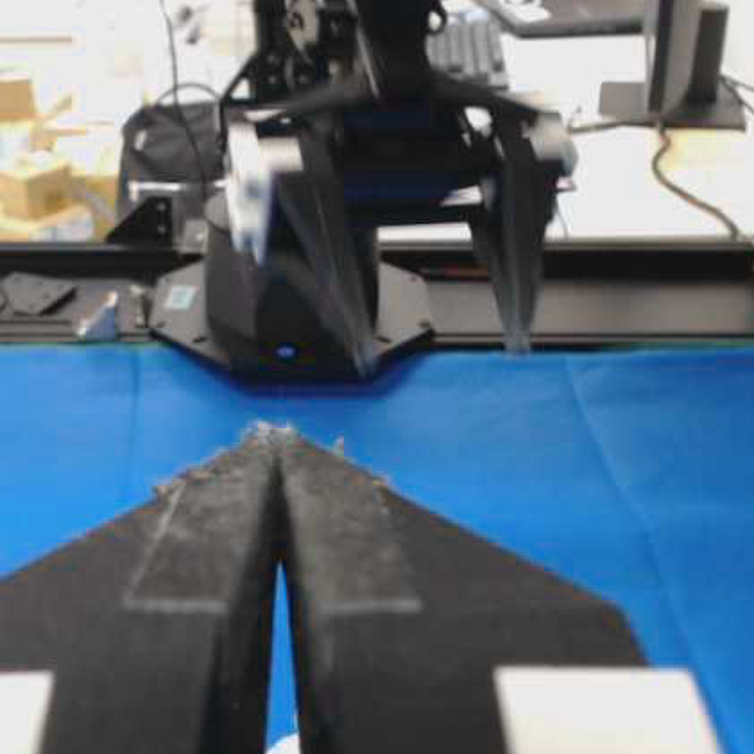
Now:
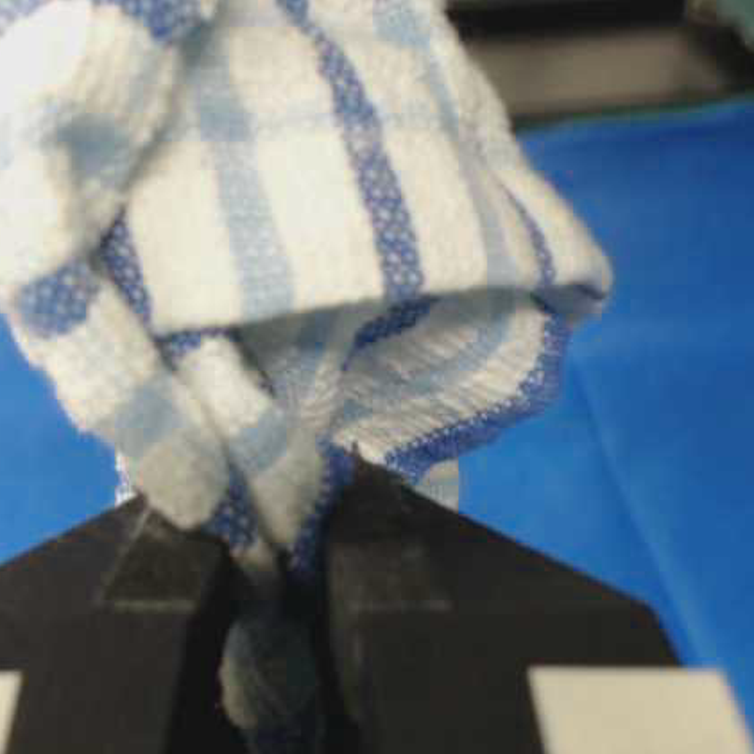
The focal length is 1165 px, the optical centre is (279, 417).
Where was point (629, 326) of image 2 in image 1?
[696, 511]
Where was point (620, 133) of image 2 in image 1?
[695, 358]
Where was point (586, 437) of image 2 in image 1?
[654, 595]
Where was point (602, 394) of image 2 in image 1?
[669, 563]
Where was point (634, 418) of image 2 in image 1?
[697, 584]
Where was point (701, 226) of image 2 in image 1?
out of view
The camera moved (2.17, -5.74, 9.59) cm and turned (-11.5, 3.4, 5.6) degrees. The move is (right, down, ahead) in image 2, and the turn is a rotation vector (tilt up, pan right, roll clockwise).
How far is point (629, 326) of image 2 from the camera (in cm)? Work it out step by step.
Match in image 1: (696, 511)
Lens distortion: small
Corrected for the turn = (696, 511) rotated by (11.5, -3.4, -5.6) degrees = (618, 240)
Disparity in y = 240 - 326 = -86 px
Pixels from centre = 240 - 417 = -177 px
Depth = (focal length · move down - pixels from centre · move ahead) / disparity = (1165 · (-5.74) - (-177) · 9.59) / (-86) = (-6687.1 - (-1697.43)) / (-86) = -4989.67 / (-86) = 58.0 cm
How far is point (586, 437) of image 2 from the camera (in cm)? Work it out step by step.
Match in image 1: (654, 595)
Lens distortion: small
Corrected for the turn = (654, 595) rotated by (11.5, -3.4, -5.6) degrees = (580, 326)
Disparity in y = 326 - 437 = -111 px
Pixels from centre = 326 - 417 = -91 px
Depth = (focal length · move down - pixels from centre · move ahead) / disparity = (1165 · (-5.74) - (-91) · 9.59) / (-111) = (-6687.1 - (-872.69)) / (-111) = -5814.41 / (-111) = 52.4 cm
